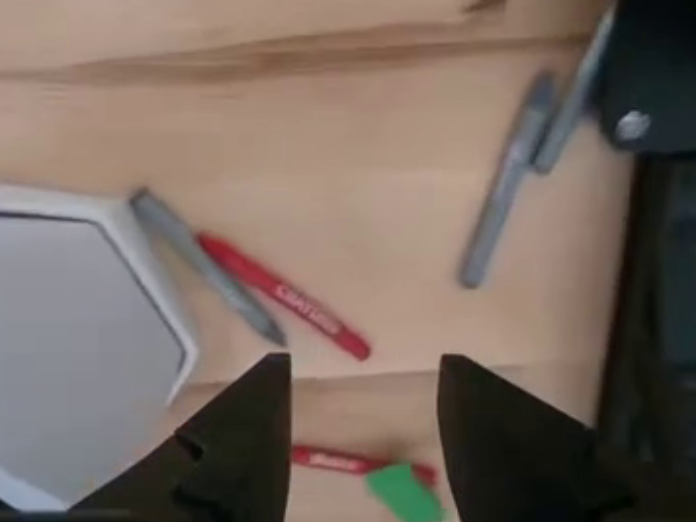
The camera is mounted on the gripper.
Operator: The grey pen at pixel (204, 266): how far in front of the fingers, along the direction the hand points, in inches? Roughly is fine.
Robot: 6
Operator: The red crayon at pixel (286, 294): how far in front of the fingers, along the direction the hand points, in inches? Roughly is fine.
Robot: 6
Operator: The green eraser at pixel (399, 493): how far in front of the fingers, along the direction the hand points, in inches? Roughly is fine.
Robot: 6
Operator: Say the move that gets the fingers lined up with the green eraser at pixel (399, 493). Answer in inches. Roughly is fine. Use signs: + is right and down.
Robot: [1, 6]
Operator: L/R offset to the grey pen at pixel (204, 266) from the tips, in inches? Roughly is fine. Positive means right.
Robot: -2
Operator: What direction, left or right, puts the gripper in line with the red crayon at pixel (286, 294)?
Robot: left
